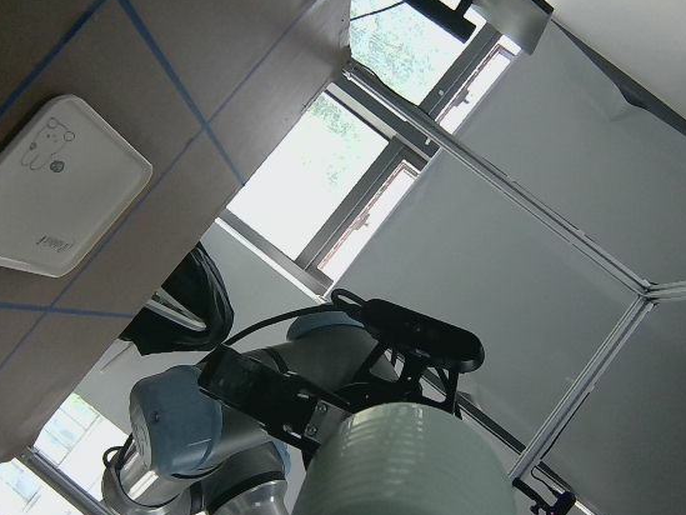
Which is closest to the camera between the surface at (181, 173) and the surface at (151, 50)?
surface at (151, 50)

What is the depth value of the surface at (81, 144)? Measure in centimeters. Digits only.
72.6

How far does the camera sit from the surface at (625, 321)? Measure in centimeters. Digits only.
131.5

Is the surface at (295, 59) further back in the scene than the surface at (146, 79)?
yes

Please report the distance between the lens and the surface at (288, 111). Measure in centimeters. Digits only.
129.4

